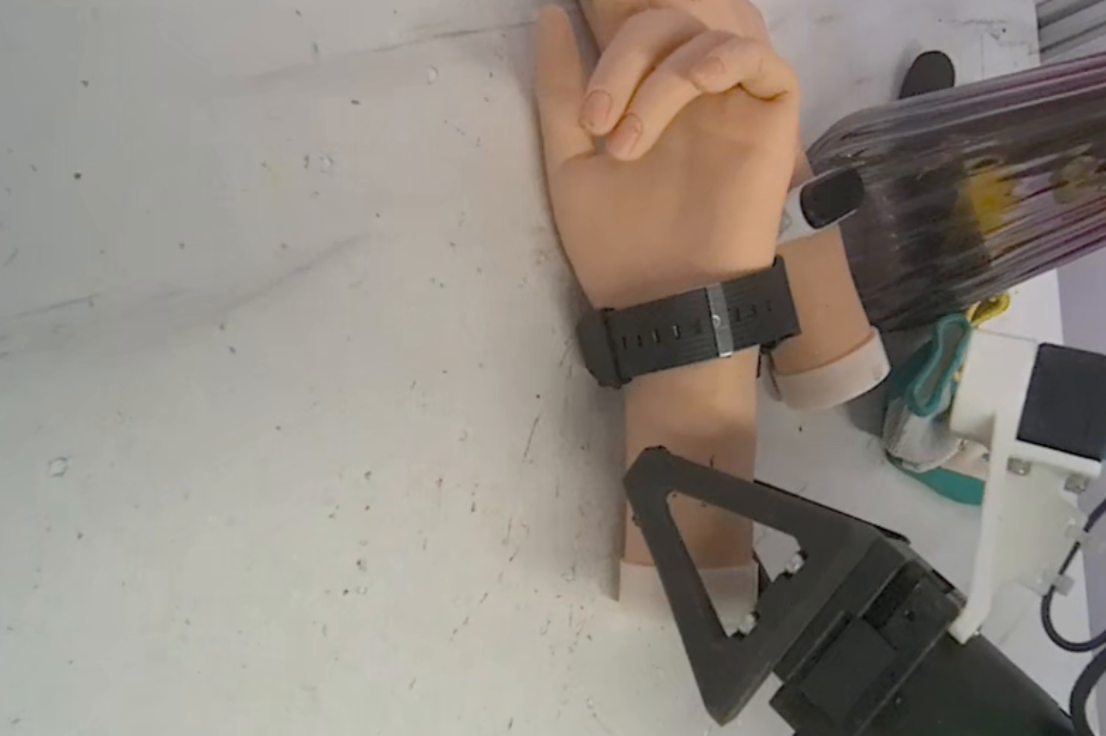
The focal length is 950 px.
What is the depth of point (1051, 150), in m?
0.395
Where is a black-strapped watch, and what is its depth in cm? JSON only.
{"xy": [697, 326], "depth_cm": 32.7}
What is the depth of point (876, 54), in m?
0.549
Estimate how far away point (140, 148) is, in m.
0.249
